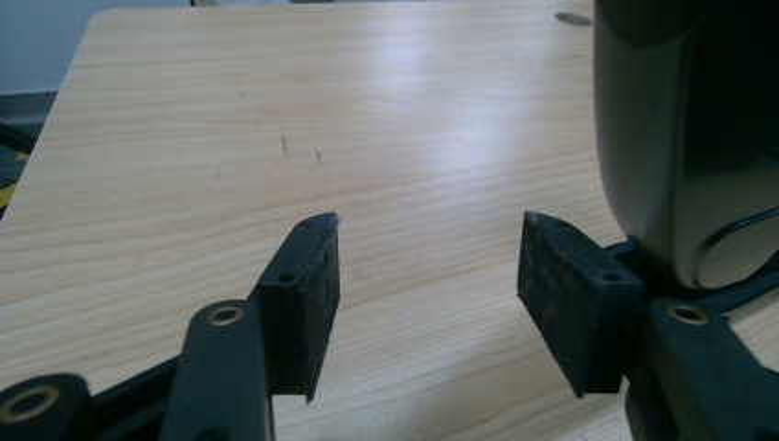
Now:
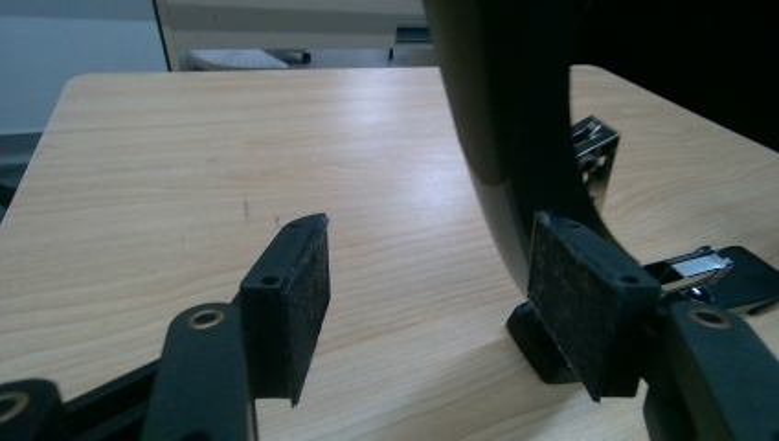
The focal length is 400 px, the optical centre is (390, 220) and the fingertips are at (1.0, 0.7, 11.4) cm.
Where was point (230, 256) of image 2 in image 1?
[269, 192]
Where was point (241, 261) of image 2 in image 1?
[281, 199]
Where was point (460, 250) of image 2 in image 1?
[525, 190]
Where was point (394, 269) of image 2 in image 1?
[451, 208]
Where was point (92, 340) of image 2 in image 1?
[127, 278]
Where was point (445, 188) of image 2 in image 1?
[503, 124]
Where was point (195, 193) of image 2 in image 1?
[229, 128]
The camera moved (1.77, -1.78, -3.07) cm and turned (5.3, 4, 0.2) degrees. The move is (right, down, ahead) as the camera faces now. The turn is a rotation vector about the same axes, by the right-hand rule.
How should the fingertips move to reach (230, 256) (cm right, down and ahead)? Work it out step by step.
Match in image 1: (269, 192)
Lens distortion: small
Without the rotation = (269, 192) rotated by (-5.3, -4, -0.2) degrees = (238, 229)
Disparity in y = 229 - 256 = -27 px
Pixels from centre = 229 - 220 = 9 px
Depth = (focal length * move down - pixels from centre * move ahead) / disparity = (400 * (-1.78) - 9 * (-3.07)) / (-27) = (-712 - (-27.63)) / (-27) = -684.37 / (-27) = 25.3 cm
Right of the camera = (x - centre x) * depth / focal length = (230 - 390) * 25.3 / 400 = -10.1 cm
Down from the camera = (y - centre y) * depth / focal length = (256 - 220) * 25.3 / 400 = 2.3 cm
From the fingertips = (right, down, depth) - fingertips = (-10.1, 2.3, 25.3) - (1.0, 0.7, 11.4) = (-11.1, 1.6, 13.9) cm
Between the fingers? no
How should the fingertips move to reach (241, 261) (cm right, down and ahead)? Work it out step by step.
Match in image 1: (281, 199)
Lens distortion: small
Without the rotation = (281, 199) rotated by (-5.3, -4, -0.2) degrees = (250, 236)
Disparity in y = 236 - 261 = -25 px
Pixels from centre = 236 - 220 = 16 px
Depth = (focal length * move down - pixels from centre * move ahead) / disparity = (400 * (-1.78) - 16 * (-3.07)) / (-25) = (-712 - (-49.12)) / (-25) = -662.88 / (-25) = 26.5 cm
Right of the camera = (x - centre x) * depth / focal length = (241 - 390) * 26.5 / 400 = -9.9 cm
Down from the camera = (y - centre y) * depth / focal length = (261 - 220) * 26.5 / 400 = 2.7 cm
From the fingertips = (right, down, depth) - fingertips = (-9.9, 2.7, 26.5) - (1.0, 0.7, 11.4) = (-10.9, 2.0, 15.1) cm
Between the fingers? no
